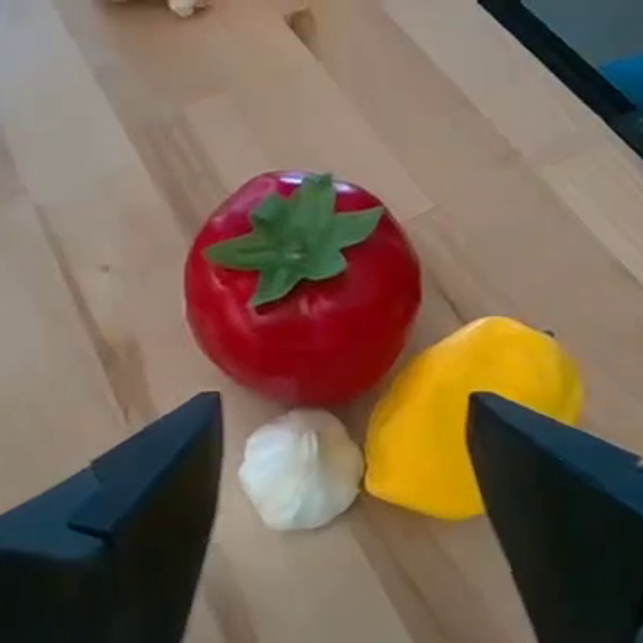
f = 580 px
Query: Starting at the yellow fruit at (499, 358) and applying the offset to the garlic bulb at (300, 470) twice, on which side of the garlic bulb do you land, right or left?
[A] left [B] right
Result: [A]
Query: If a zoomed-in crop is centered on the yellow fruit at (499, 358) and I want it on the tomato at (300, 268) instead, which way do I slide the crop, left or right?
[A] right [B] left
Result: [B]
